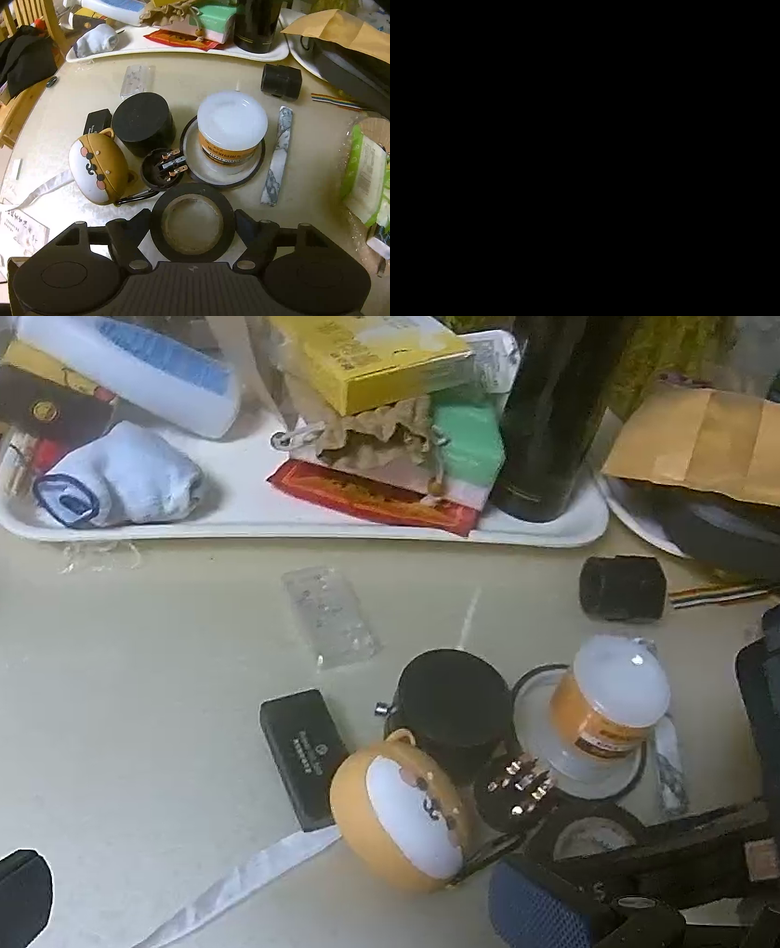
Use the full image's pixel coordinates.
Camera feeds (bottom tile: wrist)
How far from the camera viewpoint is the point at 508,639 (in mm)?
414

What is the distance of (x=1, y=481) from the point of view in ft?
1.316

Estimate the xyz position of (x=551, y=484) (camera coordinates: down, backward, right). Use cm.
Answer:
(-10.2, -46.5, 11.4)

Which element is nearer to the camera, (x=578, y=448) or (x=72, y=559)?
(x=72, y=559)

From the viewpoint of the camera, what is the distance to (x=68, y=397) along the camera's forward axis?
0.413 m

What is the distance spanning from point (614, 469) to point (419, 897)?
310 millimetres

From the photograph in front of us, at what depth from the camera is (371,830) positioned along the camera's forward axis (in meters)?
0.272

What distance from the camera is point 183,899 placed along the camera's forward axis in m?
0.277

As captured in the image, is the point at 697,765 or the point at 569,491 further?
the point at 569,491

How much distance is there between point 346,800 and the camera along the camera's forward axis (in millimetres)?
279

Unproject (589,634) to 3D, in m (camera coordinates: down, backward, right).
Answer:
(0.000, -0.430, 0.128)

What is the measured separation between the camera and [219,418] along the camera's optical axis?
18.08 inches

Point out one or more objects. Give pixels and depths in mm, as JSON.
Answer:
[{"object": "black flask", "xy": [575, 353], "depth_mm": 391}, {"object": "white tray", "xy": [306, 523], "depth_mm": 423}]

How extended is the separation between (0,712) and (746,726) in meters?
0.449

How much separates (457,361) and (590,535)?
5.80 inches

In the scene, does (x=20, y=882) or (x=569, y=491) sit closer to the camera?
(x=20, y=882)

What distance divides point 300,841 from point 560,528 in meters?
0.293

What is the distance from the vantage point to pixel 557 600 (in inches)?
17.53
